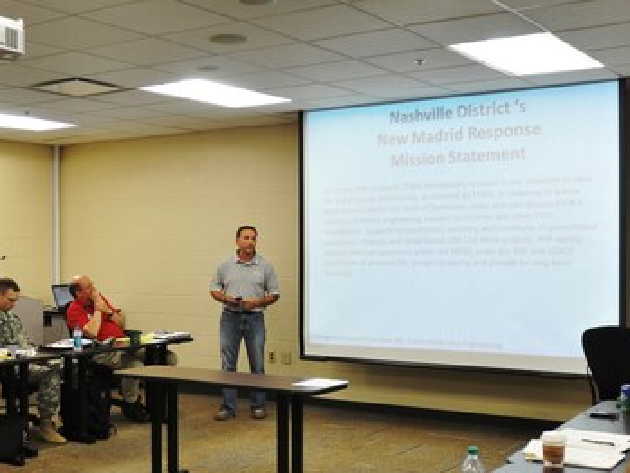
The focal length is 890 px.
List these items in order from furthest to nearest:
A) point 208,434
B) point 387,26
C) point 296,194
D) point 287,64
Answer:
point 296,194, point 208,434, point 287,64, point 387,26

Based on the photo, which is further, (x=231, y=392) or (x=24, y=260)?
(x=24, y=260)

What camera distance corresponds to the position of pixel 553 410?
695cm

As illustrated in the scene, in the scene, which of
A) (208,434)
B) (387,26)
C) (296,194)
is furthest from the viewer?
(296,194)

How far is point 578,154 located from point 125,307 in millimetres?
4906

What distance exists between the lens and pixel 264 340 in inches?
306

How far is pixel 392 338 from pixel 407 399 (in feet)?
1.91

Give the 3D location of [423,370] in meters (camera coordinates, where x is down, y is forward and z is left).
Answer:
(1.12, 7.51, -0.90)

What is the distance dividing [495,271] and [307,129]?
203 centimetres

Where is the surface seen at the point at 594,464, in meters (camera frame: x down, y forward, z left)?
(0.76, 3.04, -0.93)

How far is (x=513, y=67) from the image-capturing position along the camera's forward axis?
6018 mm

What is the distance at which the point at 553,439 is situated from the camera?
120 inches

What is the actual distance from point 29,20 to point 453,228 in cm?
379

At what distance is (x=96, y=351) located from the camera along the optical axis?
6432 mm

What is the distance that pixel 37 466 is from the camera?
571cm

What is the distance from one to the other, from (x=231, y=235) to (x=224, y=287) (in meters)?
1.14

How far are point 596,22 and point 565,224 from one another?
218cm

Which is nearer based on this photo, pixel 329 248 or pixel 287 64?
pixel 287 64

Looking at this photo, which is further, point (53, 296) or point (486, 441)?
point (53, 296)

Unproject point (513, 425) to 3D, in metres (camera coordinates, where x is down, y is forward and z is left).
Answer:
(1.49, 7.11, -1.56)

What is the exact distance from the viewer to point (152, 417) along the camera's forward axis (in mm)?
5242

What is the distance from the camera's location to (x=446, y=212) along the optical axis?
715cm

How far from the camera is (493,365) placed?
6.97 metres
